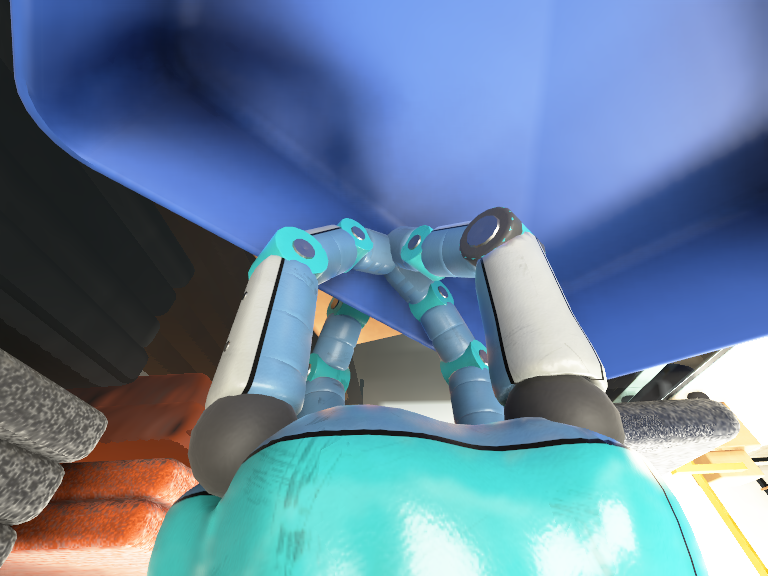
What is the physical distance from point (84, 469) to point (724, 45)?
810mm

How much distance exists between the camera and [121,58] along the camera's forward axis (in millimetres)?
75

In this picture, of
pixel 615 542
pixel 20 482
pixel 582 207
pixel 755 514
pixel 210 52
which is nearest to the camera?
pixel 615 542

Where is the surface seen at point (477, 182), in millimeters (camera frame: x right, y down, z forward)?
(38, -42, 123)

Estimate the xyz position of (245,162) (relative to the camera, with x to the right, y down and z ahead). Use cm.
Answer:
(-4.5, -4.0, 9.8)

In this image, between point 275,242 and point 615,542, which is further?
point 275,242

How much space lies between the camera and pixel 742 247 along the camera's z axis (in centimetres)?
12.0

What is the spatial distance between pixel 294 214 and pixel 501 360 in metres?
0.080

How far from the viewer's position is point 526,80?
0.314 feet

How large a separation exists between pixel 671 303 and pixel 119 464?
0.733m

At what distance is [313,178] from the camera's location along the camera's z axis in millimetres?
119

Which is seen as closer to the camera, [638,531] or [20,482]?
[638,531]

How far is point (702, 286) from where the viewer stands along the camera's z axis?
0.124 m

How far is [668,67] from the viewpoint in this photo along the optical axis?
0.301 feet

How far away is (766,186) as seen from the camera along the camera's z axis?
11.9 cm

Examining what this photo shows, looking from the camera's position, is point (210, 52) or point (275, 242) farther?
point (210, 52)

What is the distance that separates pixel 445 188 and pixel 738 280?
0.117m

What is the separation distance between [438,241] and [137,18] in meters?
0.091

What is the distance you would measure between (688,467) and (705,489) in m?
0.537

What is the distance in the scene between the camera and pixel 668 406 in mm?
440

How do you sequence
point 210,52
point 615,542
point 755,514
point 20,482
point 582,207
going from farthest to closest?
1. point 755,514
2. point 20,482
3. point 582,207
4. point 210,52
5. point 615,542

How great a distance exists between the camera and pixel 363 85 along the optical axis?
0.099 m

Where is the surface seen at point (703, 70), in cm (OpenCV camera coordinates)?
(9.6, -6.6, 9.2)
